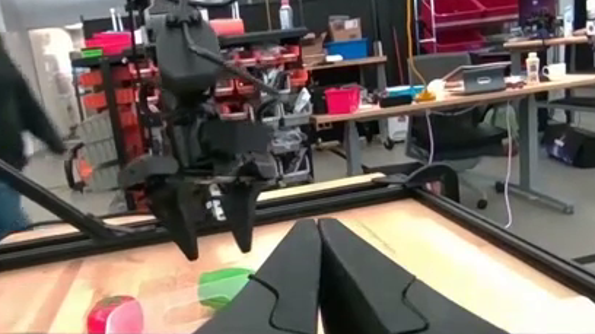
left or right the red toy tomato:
Left.
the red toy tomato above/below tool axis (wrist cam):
24 centimeters down.
